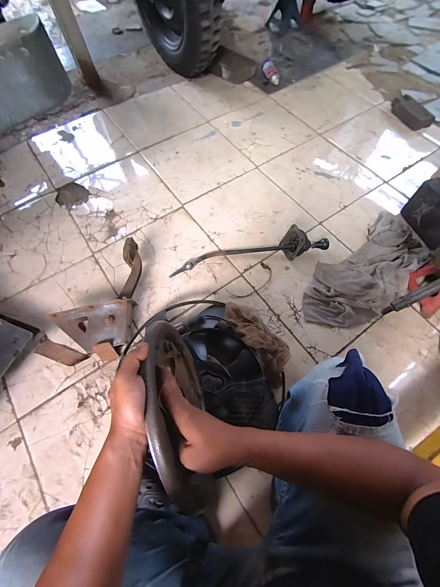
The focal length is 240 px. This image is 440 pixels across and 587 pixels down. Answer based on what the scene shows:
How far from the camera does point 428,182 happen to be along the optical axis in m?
0.860

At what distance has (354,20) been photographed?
5.051 ft

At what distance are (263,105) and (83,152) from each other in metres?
0.912

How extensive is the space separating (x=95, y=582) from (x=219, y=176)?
3.763ft

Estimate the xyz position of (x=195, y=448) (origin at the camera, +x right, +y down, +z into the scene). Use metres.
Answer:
(-0.031, 0.195, 0.309)

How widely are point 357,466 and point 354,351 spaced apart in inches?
6.11

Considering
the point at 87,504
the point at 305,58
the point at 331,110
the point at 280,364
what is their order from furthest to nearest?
the point at 305,58 → the point at 331,110 → the point at 280,364 → the point at 87,504

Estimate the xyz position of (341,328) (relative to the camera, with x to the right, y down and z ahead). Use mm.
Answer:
(396, 115, 799)

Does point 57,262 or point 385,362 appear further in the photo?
point 57,262

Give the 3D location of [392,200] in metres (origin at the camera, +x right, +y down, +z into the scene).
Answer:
(0.713, -0.384, 1.010)

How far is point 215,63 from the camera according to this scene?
1240 mm

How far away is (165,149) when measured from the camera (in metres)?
1.117

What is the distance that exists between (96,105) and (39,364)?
4.101ft

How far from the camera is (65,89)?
0.481 metres

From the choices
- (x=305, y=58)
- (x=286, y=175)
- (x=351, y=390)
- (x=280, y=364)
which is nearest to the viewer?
(x=351, y=390)

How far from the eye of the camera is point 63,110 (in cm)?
119.3

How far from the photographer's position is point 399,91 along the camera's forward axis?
4.182 ft

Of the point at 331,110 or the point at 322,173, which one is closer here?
the point at 322,173

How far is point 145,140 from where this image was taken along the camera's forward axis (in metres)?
1.137

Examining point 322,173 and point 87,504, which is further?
point 322,173

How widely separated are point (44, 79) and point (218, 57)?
1.147 metres

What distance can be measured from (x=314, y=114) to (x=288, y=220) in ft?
2.194

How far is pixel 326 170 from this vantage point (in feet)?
3.542
